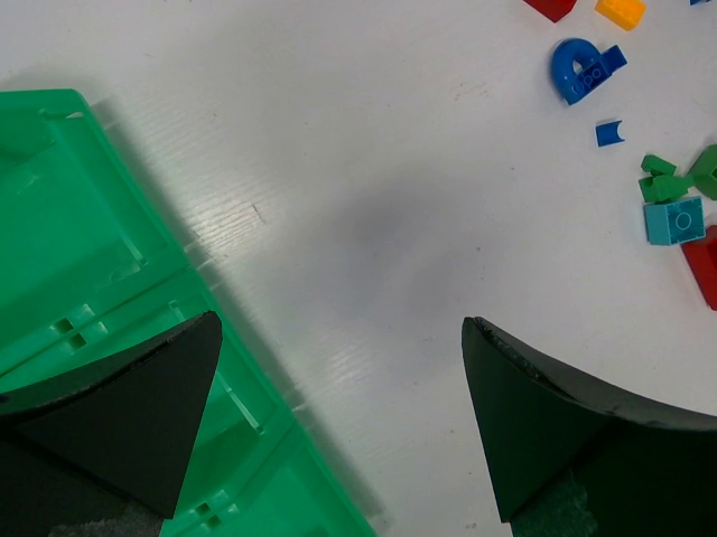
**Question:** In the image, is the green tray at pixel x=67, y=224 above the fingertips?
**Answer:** yes

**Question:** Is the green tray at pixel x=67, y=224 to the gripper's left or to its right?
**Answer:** left

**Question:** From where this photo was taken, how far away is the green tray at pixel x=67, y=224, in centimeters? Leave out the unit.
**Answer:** 28.1

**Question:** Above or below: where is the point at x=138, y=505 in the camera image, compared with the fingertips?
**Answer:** below

